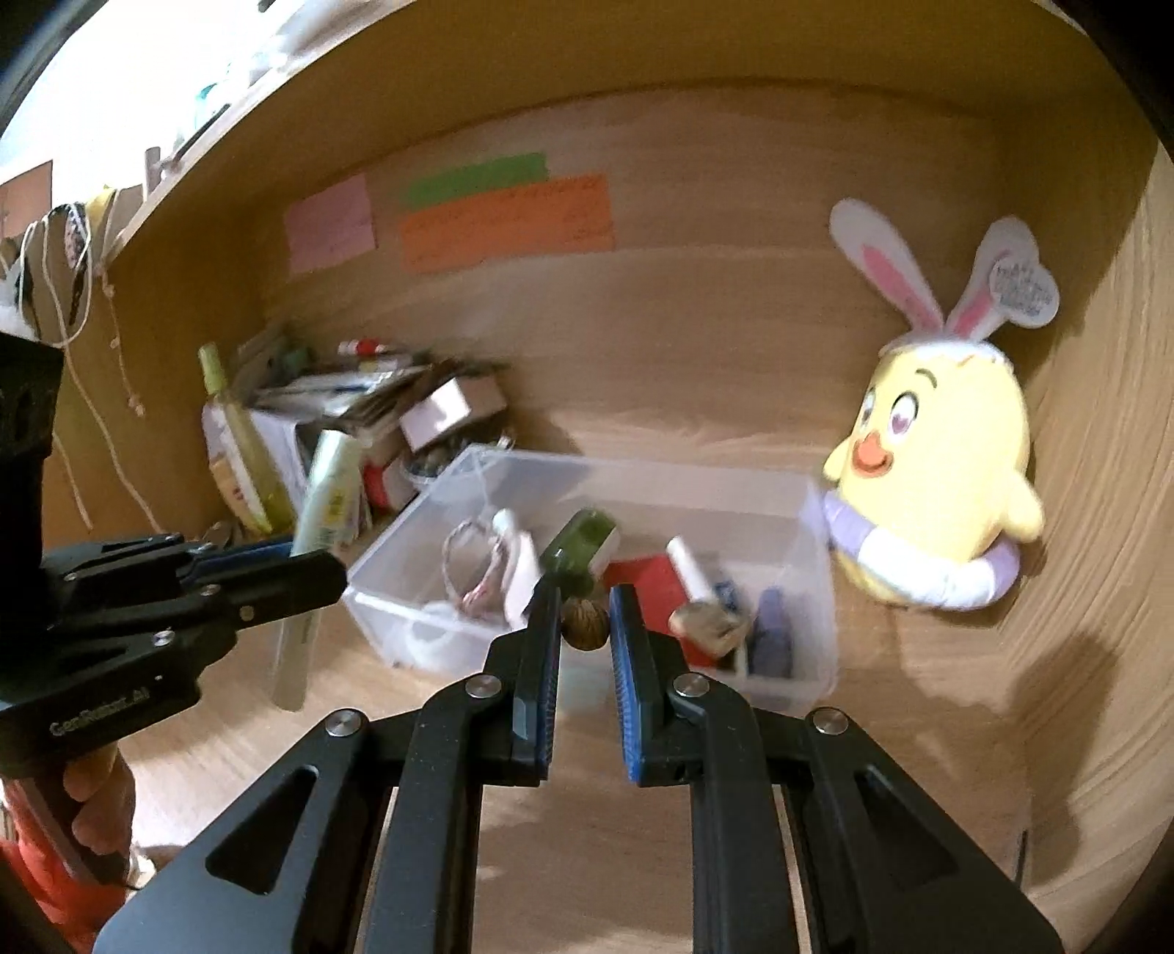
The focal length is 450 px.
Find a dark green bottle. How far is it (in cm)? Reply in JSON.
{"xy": [580, 551], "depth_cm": 29.4}
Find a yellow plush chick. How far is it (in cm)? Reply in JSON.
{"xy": [927, 508], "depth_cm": 19.3}
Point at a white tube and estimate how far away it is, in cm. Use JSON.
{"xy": [336, 478], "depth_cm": 15.6}
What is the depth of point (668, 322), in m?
0.34
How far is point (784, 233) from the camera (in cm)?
27.0
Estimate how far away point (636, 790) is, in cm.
19.0
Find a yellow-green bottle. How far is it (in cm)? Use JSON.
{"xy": [263, 488], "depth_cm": 37.0}
